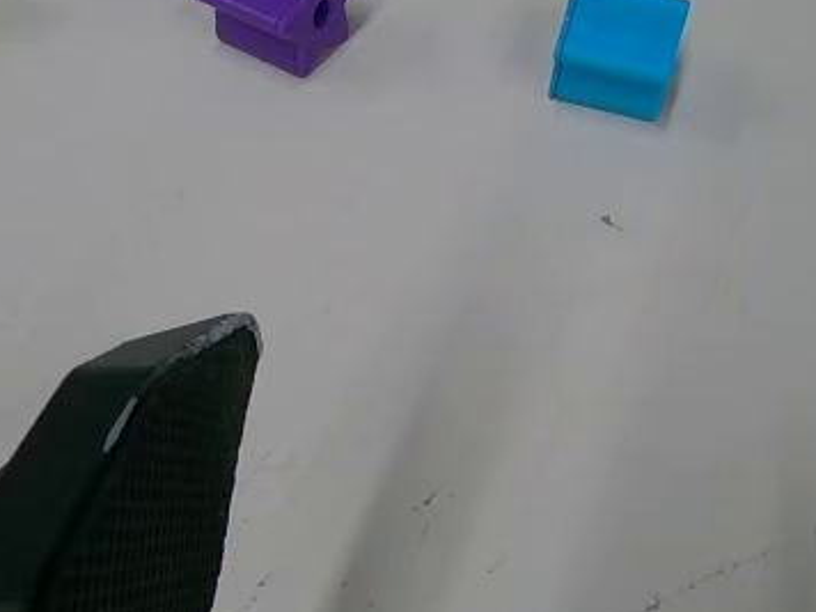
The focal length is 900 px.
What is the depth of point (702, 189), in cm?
21.5
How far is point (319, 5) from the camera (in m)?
0.231
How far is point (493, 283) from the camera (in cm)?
19.5
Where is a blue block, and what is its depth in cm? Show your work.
Pixel: (622, 42)
Edge pixels: (560, 33), (676, 63)
Size in pixels = sqrt((676 - 560)**2 + (63 - 33)**2) = 120 px
True size ~ 2.9 cm
Distance from the camera = focal length * true size / size in pixels = 900 * 2.9 / 120 = 21.8 cm
